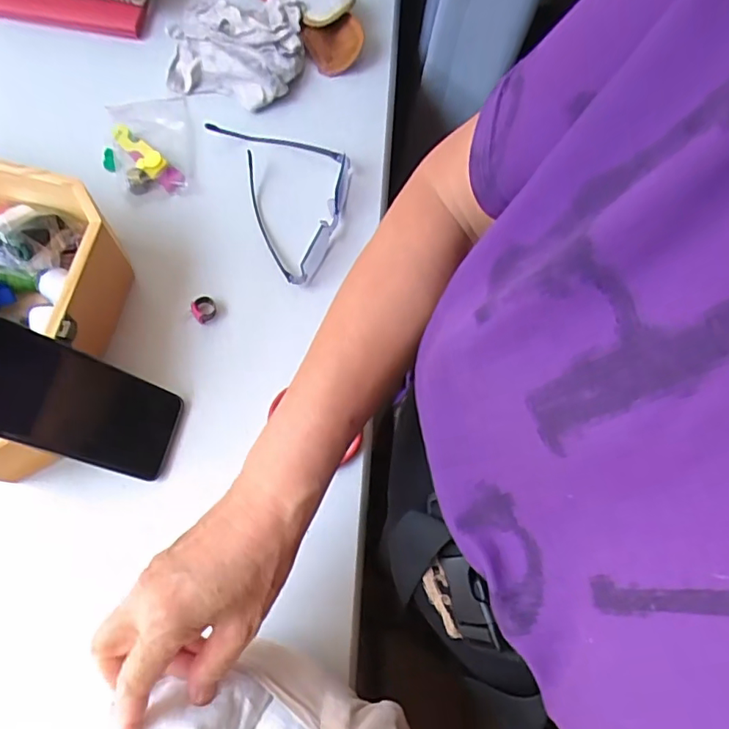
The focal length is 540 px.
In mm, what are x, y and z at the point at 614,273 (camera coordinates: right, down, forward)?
(88, -31, 200)

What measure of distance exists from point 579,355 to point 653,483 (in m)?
0.054

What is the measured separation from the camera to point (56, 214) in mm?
462

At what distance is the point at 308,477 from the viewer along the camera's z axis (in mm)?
299

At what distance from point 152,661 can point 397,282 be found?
24.6cm

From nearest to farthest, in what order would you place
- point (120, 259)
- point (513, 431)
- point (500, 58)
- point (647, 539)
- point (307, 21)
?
point (647, 539)
point (513, 431)
point (120, 259)
point (307, 21)
point (500, 58)

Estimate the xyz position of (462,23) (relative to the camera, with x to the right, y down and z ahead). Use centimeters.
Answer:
(10.0, -35.2, 59.6)

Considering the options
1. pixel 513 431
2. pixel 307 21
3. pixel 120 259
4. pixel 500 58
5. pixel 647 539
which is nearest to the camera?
pixel 647 539

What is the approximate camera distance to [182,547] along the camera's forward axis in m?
0.288

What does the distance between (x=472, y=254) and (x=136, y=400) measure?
295mm

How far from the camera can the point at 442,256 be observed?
1.071 ft

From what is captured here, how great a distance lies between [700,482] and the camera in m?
0.184

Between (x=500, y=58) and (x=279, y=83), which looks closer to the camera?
(x=279, y=83)

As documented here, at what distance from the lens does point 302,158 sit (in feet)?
1.823

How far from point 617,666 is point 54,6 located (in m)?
0.726

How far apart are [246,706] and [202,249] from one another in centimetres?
38.0

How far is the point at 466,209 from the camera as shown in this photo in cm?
32.1

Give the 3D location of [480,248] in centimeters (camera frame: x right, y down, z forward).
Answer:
(5.6, -5.6, 27.6)

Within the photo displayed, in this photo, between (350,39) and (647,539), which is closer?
(647,539)

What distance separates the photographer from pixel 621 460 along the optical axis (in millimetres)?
207

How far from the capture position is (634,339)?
200mm

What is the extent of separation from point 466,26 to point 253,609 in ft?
1.984

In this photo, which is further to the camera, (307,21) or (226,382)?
(307,21)
